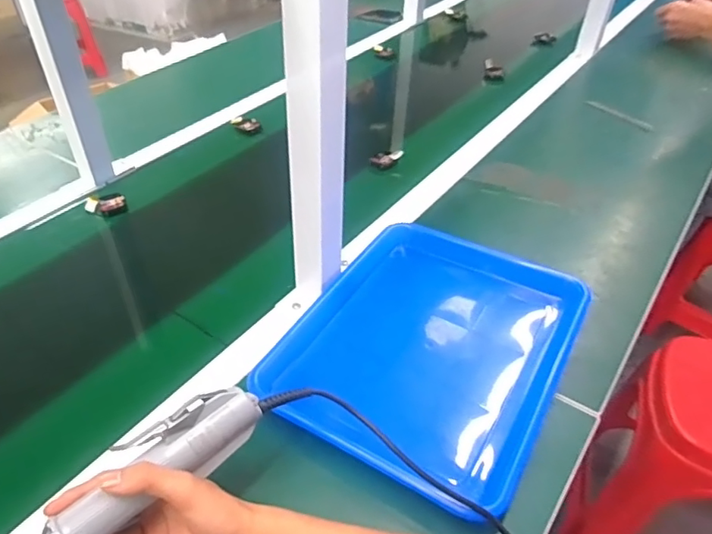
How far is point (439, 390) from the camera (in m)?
0.54
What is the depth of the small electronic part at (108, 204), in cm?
79.2
